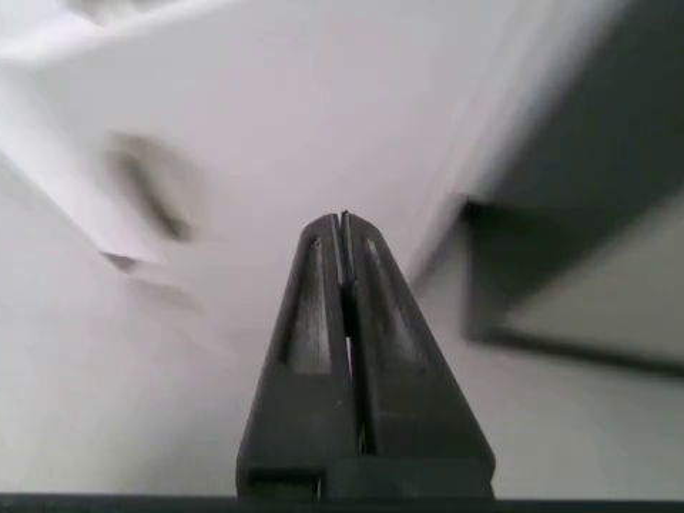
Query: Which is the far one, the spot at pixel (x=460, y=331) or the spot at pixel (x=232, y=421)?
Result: The spot at pixel (x=460, y=331)
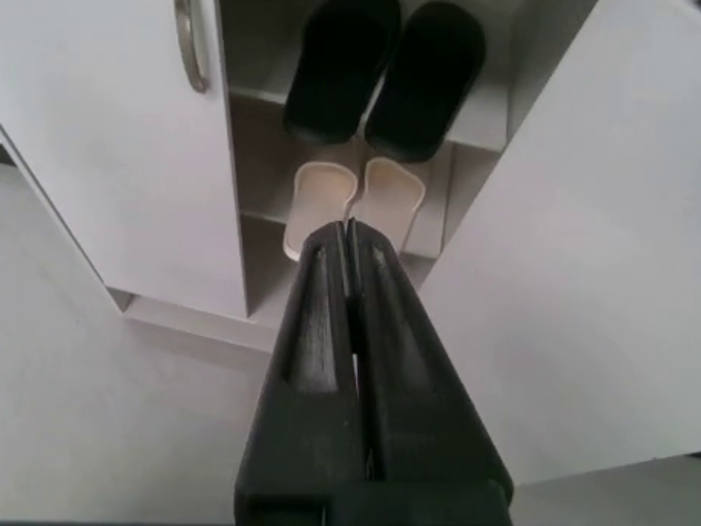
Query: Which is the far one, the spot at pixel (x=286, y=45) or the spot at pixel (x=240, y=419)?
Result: The spot at pixel (x=240, y=419)
